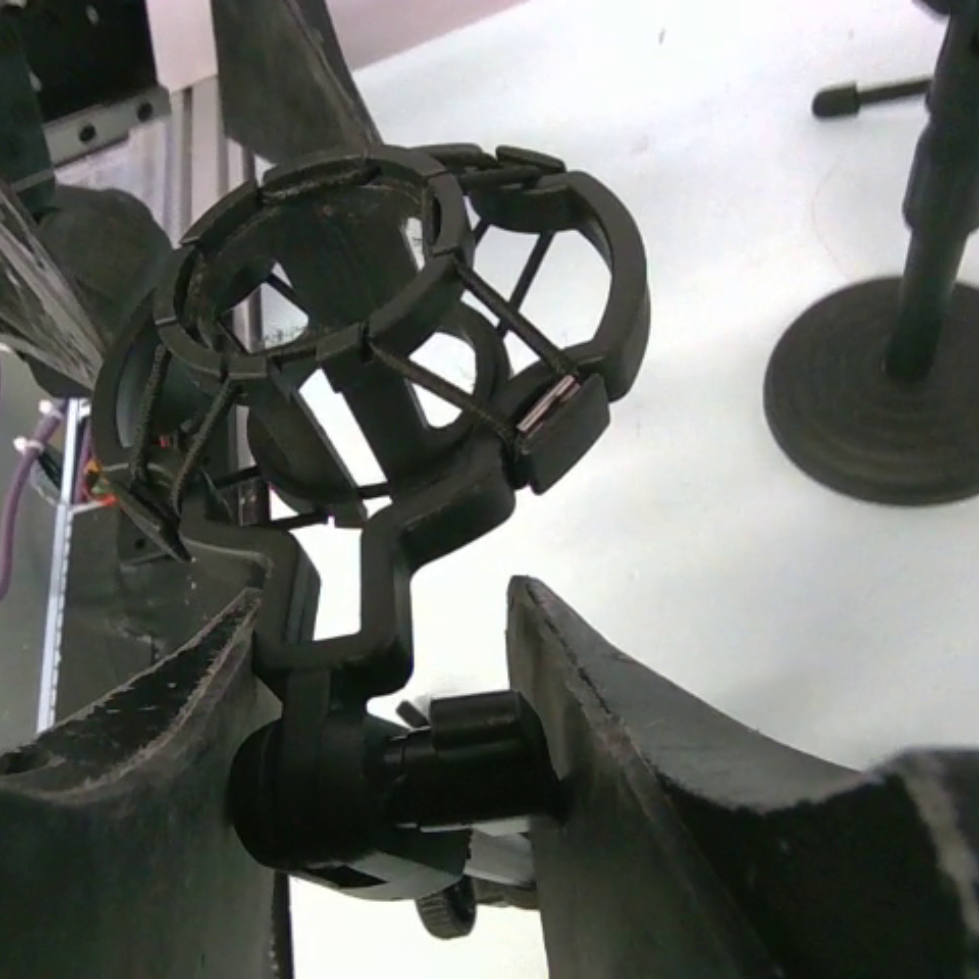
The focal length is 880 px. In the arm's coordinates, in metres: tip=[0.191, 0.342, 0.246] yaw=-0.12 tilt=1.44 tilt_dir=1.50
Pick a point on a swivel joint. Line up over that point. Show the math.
Swivel joint: pixel (390, 784)
Going straight down, the gripper lands at: (599, 833)
Gap right in the image ≈ 0.010 m (measured parallel to the ground, though from here the point appears left of the landing spot)
Gap up in the image ≈ -0.039 m (measured parallel to the ground, though from here the point appears above the landing spot)
Image right, in the arm's axes = (cos(yaw), sin(yaw)) = (cos(-0.12), sin(-0.12)) = (0.993, -0.120)
Image up, in the arm's axes = (-sin(yaw), cos(yaw)) = (0.120, 0.993)
Move = gap right · image right + gap up · image up = 0.010 · (0.993, -0.120) + (-0.039) · (0.120, 0.993) = (0.005, -0.040) m
Goal = tip + move = (0.191, 0.342) + (0.005, -0.040) = (0.196, 0.302) m
Distance to move = √(0.005² + (-0.040)²) = 0.040 m
Lined up before moving (within 0.02 m)? 0.040 ≥ 0.02, so no
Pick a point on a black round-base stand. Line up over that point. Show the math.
Black round-base stand: pixel (910, 390)
Going straight down, the gripper lands at: (599, 833)
Gap right in the image ≈ 0.150 m
Gap up in the image ≈ 0.161 m
Image right, in the arm's axes = (cos(yaw), sin(yaw)) = (cos(-0.12), sin(-0.12)) = (0.993, -0.120)
Image up, in the arm's axes = (-sin(yaw), cos(yaw)) = (0.120, 0.993)
Move = gap right · image right + gap up · image up = 0.150 · (0.993, -0.120) + 0.161 · (0.120, 0.993) = (0.168, 0.142) m
Goal = tip + move = (0.191, 0.342) + (0.168, 0.142) = (0.359, 0.484) m
Distance to move = √(0.168² + 0.142²) = 0.220 m
Lined up before moving (within 0.02 m)? 0.220 ≥ 0.02, so no
